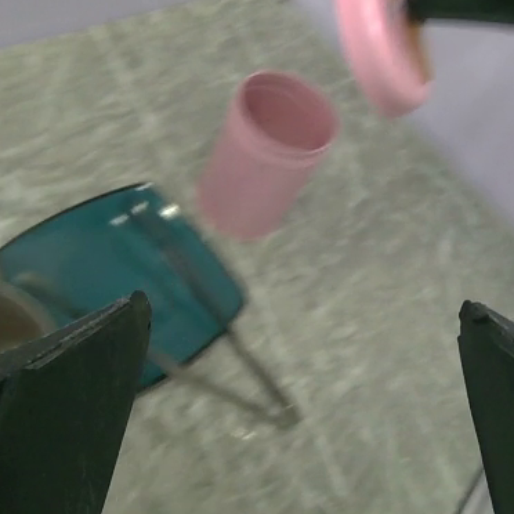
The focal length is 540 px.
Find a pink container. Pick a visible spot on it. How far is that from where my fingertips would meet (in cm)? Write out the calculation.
Where the fingertips would meet: pixel (302, 311), depth ≈ 14.9 cm
Pink container: pixel (281, 126), depth ≈ 56.5 cm
Ahead = object depth - fingertip depth = 56.5 - 14.9 = 41.6 cm
Right of the fingertips ≈ -3.9 cm
Down from the fingertips ≈ -14.3 cm
Total distance = √(ahead² + right² + down²) = √(41.6² + (-3.9)² + (-14.3)²) = 44.2 cm
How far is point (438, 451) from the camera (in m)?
0.585
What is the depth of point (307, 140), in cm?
55.7
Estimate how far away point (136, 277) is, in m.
0.517
